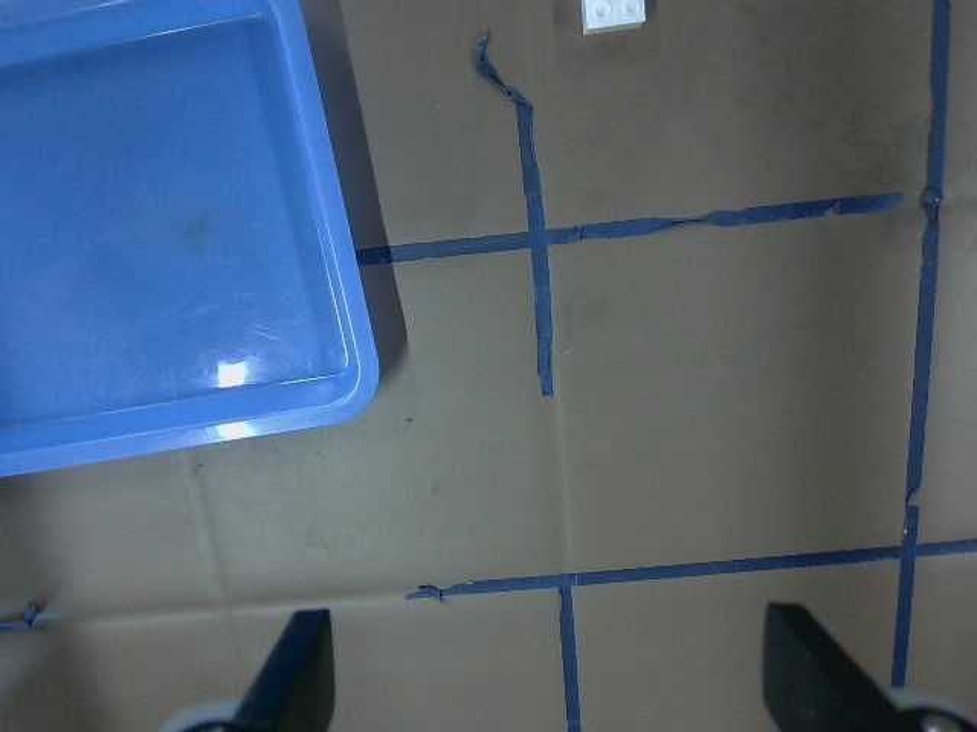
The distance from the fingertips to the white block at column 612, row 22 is 13.1 in.
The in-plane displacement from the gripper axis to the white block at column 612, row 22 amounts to 2.1 in to the right and 8.8 in up.
